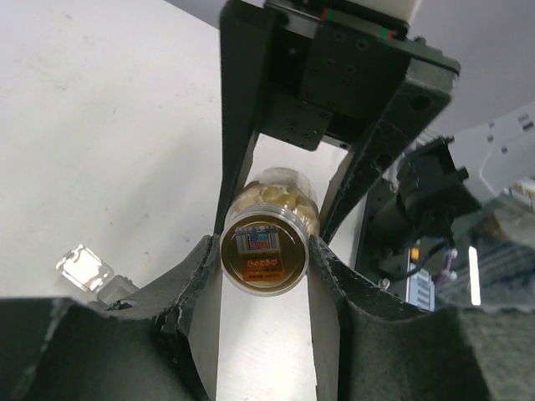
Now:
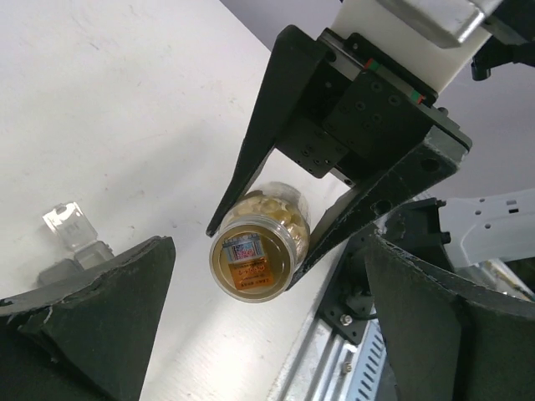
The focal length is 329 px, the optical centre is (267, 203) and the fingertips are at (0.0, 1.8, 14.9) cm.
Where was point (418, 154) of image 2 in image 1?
[404, 94]
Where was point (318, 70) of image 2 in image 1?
[274, 39]
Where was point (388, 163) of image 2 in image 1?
[376, 114]
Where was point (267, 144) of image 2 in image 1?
[247, 131]
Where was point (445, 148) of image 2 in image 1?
[431, 79]
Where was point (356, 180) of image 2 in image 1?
[351, 141]
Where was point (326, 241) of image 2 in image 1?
[336, 213]
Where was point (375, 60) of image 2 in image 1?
[330, 8]
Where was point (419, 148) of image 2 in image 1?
[403, 88]
